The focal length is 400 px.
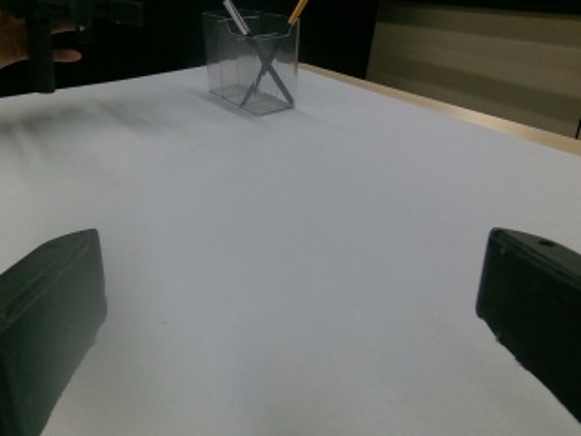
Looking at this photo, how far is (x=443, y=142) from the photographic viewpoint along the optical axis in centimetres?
40.9

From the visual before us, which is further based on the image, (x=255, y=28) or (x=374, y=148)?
(x=255, y=28)

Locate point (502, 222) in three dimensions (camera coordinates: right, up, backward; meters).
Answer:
(0.149, -0.003, -0.292)

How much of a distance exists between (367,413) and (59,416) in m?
0.132

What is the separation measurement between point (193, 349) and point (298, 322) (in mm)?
56

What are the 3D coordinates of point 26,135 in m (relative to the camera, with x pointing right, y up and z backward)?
(-0.296, 0.093, -0.415)

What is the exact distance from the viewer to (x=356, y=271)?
245mm

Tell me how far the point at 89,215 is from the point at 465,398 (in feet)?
0.875

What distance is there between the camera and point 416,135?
426 mm

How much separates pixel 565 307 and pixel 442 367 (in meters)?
0.134

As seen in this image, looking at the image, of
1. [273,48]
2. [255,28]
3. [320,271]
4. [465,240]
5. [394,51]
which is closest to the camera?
[320,271]

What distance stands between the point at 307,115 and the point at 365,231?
0.234 meters

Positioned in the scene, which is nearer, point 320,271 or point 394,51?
point 320,271

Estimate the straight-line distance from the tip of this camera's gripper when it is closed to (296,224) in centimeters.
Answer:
17.2

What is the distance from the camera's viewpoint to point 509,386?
18.4 cm

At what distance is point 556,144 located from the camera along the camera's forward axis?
45.1 cm

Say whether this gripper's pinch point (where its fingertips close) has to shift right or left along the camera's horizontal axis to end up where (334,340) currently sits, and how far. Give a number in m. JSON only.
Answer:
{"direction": "right", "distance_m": 0.023}

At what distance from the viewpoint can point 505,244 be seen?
0.083 metres

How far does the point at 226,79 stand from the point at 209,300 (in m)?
0.354

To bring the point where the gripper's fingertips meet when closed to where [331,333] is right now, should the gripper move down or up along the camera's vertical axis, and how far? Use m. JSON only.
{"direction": "down", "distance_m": 0.053}

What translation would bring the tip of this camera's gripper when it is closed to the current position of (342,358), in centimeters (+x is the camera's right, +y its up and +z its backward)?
(2.6, -6.1, -7.9)

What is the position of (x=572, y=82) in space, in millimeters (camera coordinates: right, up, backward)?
(876, 423, -1305)

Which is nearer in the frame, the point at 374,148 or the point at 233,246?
the point at 233,246

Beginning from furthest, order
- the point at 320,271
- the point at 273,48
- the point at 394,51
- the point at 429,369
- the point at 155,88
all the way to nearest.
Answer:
the point at 394,51
the point at 155,88
the point at 273,48
the point at 320,271
the point at 429,369

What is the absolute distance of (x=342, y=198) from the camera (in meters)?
0.315

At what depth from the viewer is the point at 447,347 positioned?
0.655 feet

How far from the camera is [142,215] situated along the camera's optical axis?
29.0 centimetres
